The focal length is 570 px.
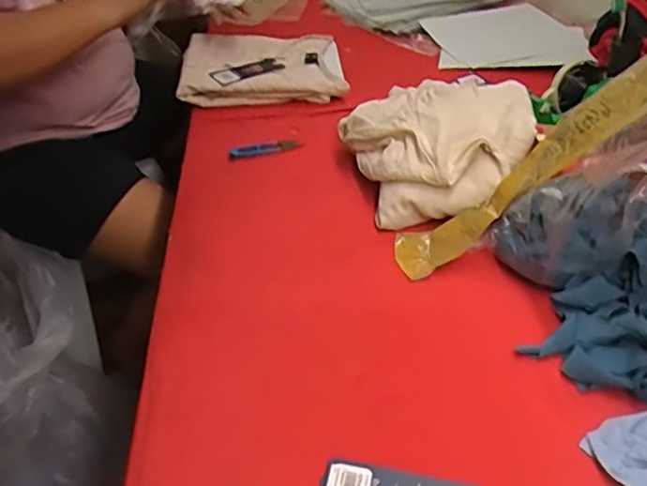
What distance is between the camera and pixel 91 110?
0.938m

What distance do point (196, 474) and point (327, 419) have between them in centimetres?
12.0

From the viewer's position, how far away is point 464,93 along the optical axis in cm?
73.1

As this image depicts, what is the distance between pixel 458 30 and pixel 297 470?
902mm

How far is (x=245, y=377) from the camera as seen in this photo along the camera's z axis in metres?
0.524

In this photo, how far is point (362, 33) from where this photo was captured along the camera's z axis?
109.9 centimetres

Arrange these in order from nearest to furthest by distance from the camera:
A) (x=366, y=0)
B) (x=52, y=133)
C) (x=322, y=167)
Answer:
(x=322, y=167) < (x=52, y=133) < (x=366, y=0)

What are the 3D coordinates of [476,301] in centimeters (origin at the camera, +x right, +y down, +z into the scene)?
(15.3, 5.9, 57.2)

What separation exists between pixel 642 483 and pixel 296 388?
0.281 meters

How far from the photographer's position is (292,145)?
810 millimetres

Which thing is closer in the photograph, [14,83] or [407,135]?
[407,135]

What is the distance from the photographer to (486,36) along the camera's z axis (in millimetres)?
1087

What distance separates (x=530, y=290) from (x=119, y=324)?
953 millimetres

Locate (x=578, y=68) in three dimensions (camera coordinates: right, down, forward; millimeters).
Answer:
(337, -231, 756)

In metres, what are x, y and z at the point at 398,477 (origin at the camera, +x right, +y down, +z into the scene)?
(0.058, 0.181, 0.441)

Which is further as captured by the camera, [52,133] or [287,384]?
[52,133]

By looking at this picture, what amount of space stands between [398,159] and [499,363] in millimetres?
266

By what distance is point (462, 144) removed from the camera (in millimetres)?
659

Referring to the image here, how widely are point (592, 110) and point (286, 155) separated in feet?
1.340

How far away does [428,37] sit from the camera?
1082mm

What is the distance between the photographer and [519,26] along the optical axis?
109.9cm

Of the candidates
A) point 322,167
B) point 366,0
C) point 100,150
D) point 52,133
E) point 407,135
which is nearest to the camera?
point 407,135

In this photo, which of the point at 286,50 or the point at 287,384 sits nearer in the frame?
the point at 287,384
